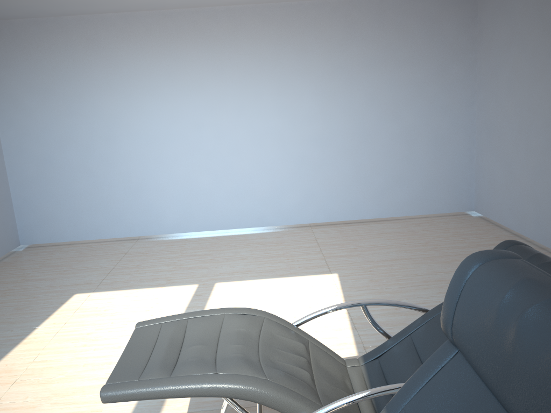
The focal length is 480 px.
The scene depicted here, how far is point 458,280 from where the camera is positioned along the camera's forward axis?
137 cm

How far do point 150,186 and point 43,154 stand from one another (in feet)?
4.73

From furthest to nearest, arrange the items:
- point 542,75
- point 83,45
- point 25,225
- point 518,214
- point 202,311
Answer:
1. point 25,225
2. point 83,45
3. point 518,214
4. point 542,75
5. point 202,311

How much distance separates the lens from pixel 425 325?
2.40 meters

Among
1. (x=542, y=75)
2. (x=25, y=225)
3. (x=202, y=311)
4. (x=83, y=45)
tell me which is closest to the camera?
(x=202, y=311)

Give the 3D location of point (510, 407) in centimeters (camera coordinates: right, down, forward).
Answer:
(54, 46, 110)

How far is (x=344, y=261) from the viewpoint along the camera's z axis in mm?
5112

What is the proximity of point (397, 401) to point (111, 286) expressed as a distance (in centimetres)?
398

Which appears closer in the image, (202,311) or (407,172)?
(202,311)

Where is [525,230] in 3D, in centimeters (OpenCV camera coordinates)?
(283, 28, 539)

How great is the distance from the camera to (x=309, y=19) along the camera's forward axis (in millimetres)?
6067

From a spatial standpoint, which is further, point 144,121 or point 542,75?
point 144,121

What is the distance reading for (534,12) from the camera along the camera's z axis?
4930 millimetres

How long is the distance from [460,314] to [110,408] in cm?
232

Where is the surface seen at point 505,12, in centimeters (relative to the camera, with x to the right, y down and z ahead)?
(264, -223, 548)

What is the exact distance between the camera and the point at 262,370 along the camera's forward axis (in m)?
1.92

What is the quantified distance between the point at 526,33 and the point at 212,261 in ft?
13.8

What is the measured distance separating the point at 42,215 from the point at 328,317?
451 centimetres

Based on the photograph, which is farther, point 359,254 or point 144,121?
point 144,121

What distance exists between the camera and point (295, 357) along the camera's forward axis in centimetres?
217

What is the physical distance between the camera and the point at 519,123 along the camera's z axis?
5362mm

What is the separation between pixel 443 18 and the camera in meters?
6.13

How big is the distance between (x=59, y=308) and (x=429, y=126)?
497 centimetres
